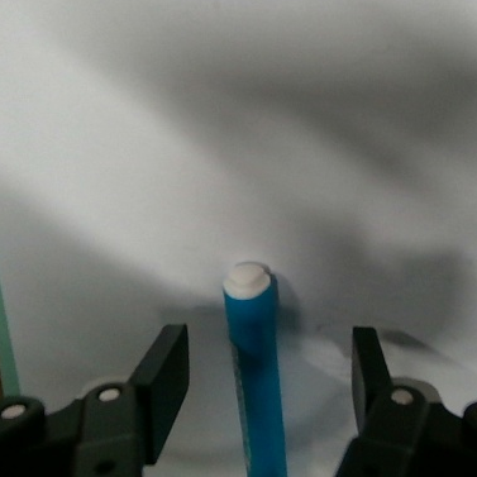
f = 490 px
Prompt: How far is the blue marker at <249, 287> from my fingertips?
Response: Distance from the claw tips to the blue marker at <249, 287> is estimated at 27 millimeters.

